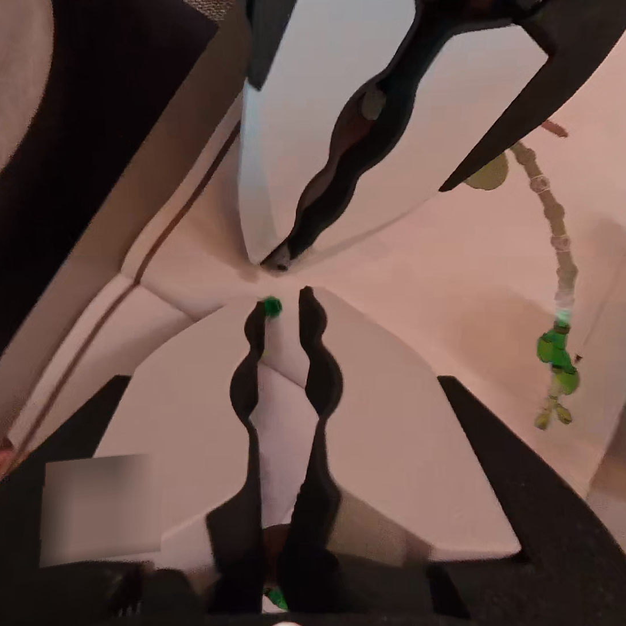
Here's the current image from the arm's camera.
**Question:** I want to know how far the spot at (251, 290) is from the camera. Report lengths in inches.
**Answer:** 6 inches

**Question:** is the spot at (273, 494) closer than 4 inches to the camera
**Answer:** No

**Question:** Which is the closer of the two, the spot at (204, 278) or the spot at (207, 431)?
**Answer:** The spot at (207, 431)

